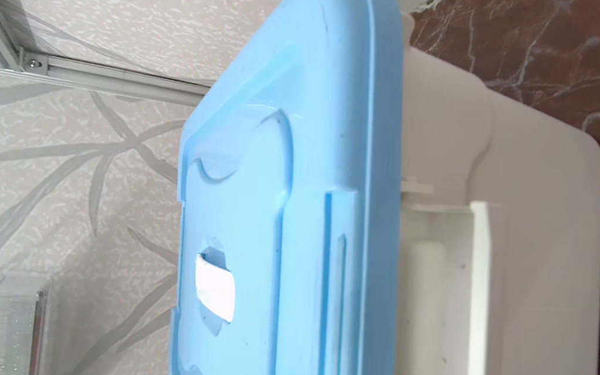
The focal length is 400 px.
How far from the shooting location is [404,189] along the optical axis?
4.56 inches

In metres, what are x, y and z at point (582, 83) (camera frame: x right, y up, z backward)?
(0.165, 0.056, -0.220)

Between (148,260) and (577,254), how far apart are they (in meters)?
0.682

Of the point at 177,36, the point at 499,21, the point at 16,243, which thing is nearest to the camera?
the point at 499,21

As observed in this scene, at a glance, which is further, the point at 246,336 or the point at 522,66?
the point at 522,66

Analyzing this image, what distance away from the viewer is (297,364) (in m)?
0.131

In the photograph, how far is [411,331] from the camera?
0.383 feet

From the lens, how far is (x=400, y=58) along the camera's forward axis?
115 mm

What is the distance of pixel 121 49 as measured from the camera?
2.065 ft

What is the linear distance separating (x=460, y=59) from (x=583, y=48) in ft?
0.329

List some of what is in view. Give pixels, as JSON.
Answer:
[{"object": "white side latch", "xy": [483, 314]}]

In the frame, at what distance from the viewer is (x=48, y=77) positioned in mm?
668

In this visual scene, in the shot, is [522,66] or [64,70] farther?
[64,70]

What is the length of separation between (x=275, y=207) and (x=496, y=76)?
0.211m

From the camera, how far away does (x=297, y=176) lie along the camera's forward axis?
0.142 meters

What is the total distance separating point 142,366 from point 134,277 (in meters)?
0.148

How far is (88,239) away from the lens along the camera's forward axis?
2.276 feet

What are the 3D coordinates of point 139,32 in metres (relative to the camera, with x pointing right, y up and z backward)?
(-0.210, 0.192, -0.569)
